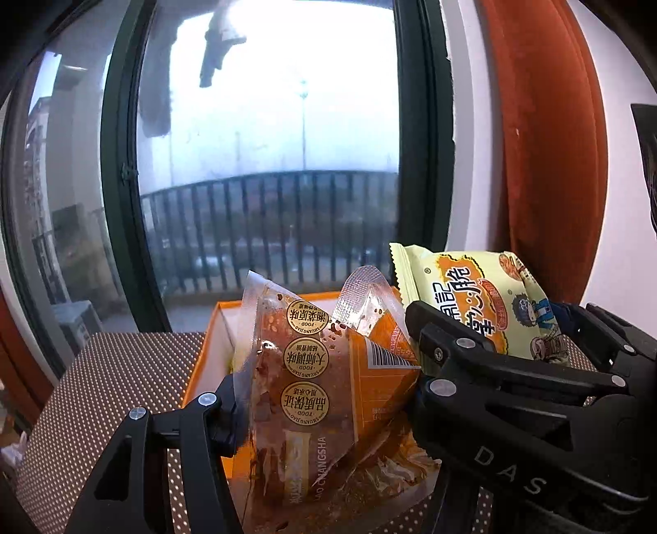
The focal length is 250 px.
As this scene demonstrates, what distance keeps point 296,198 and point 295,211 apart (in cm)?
3.5

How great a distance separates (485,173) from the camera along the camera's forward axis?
0.480m

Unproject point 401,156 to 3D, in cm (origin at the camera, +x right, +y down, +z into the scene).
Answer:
(17.7, -33.4, 57.9)

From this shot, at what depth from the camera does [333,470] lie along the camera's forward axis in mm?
71

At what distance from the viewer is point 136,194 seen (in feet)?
1.599

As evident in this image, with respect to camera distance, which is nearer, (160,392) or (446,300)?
(446,300)

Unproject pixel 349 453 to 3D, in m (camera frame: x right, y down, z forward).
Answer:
(0.006, 0.059, 0.075)

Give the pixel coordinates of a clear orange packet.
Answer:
(312, 394)

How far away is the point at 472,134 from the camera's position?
44.1cm

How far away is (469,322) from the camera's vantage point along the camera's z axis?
0.115m

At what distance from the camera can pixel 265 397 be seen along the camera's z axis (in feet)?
0.260

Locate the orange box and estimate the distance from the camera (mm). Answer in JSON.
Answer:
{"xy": [205, 353], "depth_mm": 267}

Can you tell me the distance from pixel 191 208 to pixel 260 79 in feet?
1.210

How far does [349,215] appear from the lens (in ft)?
2.103

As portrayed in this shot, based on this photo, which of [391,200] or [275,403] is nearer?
[275,403]

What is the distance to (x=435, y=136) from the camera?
0.512 meters

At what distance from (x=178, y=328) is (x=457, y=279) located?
820mm

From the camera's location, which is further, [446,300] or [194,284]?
[194,284]

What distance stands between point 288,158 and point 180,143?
0.288 meters
